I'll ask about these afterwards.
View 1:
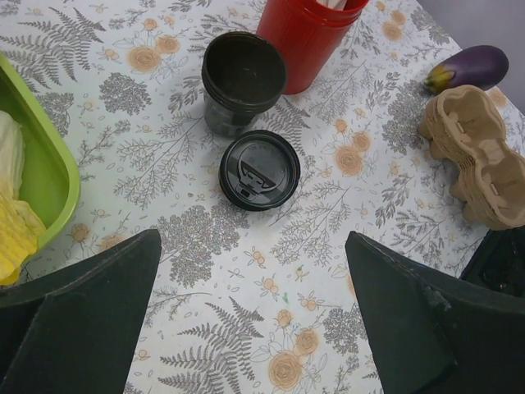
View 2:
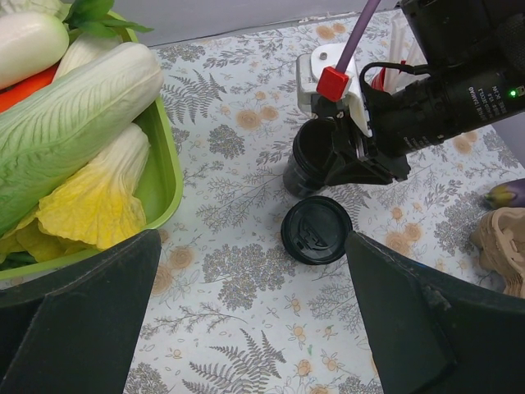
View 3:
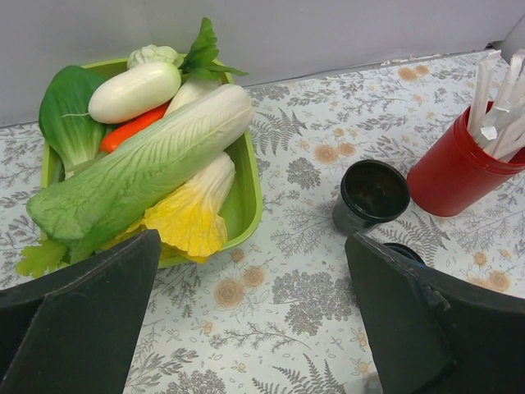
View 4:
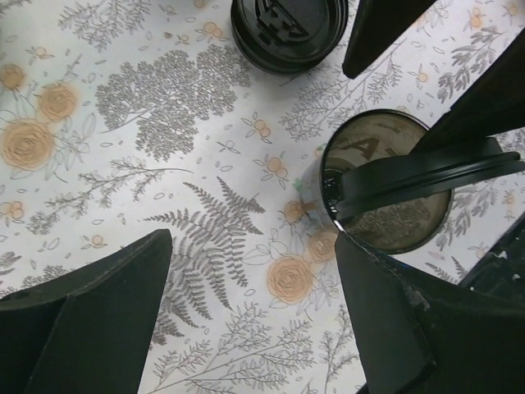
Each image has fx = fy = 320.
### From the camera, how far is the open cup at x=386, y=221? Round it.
29 centimetres

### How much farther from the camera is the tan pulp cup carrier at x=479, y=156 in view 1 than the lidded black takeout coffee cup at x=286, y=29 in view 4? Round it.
20 centimetres

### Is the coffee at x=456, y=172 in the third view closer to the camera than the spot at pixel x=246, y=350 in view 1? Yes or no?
No

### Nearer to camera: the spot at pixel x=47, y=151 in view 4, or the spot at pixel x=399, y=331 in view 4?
The spot at pixel x=399, y=331 in view 4

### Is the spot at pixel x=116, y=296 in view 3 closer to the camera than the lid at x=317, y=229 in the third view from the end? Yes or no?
Yes

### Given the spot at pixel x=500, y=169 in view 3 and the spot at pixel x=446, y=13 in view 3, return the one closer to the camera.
The spot at pixel x=500, y=169 in view 3

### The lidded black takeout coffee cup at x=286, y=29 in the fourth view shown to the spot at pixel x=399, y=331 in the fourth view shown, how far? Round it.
24 centimetres

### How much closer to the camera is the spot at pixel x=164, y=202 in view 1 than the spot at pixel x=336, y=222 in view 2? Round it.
7 centimetres

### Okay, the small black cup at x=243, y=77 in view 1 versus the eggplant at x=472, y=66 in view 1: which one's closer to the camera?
The small black cup

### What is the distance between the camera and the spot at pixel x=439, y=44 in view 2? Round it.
23 centimetres

